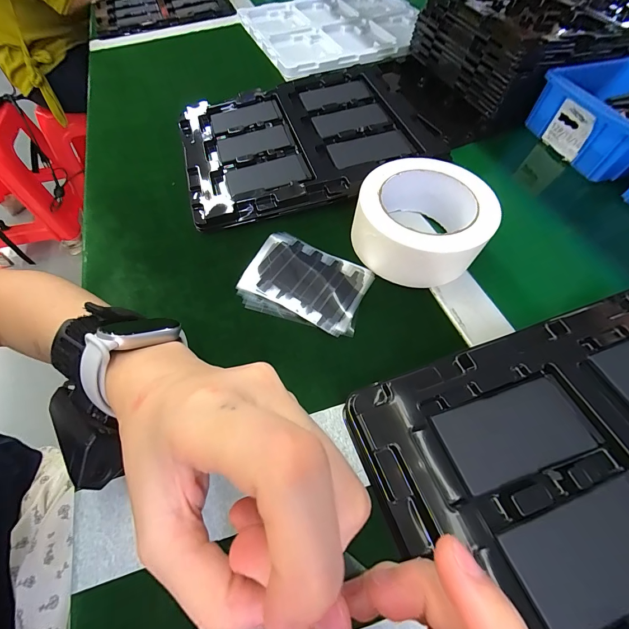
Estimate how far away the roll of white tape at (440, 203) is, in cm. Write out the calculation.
Edges: (352, 223), (500, 223)
Physical span ≈ 13.8 cm
Apparent span = 500 - 352 = 148 px
Focal length ≈ 320 px
Depth = focal length * physical span / apparent span = 320 * 13.8 / 148 = 29.8 cm
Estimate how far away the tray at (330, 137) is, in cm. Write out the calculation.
Edges: (188, 192), (442, 134)
Physical span ≈ 32.8 cm
Apparent span = sqrt((442 - 188)^2 + (192 - 134)^2) = 261 px
Depth = focal length * physical span / apparent span = 320 * 32.8 / 261 = 40.2 cm
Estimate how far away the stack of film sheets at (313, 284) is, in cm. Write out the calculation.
Edges: (248, 264), (358, 306)
Physical span ≈ 10.8 cm
Apparent span = sqrt((358 - 248)^2 + (306 - 264)^2) = 118 px
Depth = focal length * physical span / apparent span = 320 * 10.8 / 118 = 29.3 cm
